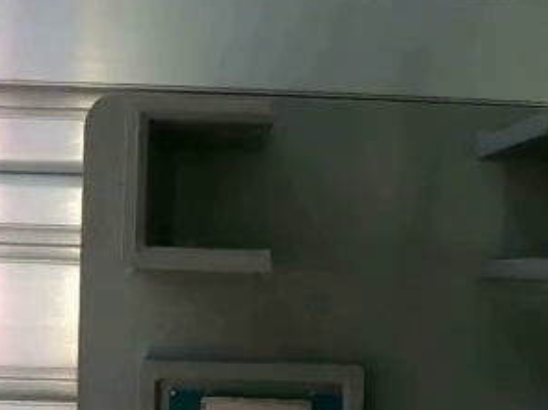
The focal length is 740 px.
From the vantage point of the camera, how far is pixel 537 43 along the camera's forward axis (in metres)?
0.219

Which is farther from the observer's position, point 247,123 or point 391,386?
point 391,386

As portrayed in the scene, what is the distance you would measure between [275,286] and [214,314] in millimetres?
18

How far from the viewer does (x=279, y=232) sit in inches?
7.92

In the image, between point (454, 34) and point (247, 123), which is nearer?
point (247, 123)

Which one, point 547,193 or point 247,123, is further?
point 547,193

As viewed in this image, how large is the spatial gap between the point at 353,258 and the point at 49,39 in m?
0.103

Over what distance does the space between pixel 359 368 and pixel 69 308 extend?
0.264 feet

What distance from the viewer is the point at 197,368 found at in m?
0.185

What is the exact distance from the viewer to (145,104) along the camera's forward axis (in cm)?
16.2

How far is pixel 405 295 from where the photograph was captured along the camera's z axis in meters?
0.204

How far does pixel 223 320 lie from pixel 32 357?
0.055 metres

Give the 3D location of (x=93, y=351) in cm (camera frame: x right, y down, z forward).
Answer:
(-4.9, 4.0, 19.3)

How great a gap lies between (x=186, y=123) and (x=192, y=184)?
3.4 centimetres

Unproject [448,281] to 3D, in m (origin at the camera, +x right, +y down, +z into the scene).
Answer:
(0.048, 0.021, 0.205)

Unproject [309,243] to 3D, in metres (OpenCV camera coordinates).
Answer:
(0.009, 0.011, 0.202)

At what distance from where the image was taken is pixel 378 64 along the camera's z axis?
0.213m

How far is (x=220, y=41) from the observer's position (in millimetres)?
208

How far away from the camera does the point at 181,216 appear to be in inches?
7.80

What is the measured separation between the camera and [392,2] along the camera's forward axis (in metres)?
0.215
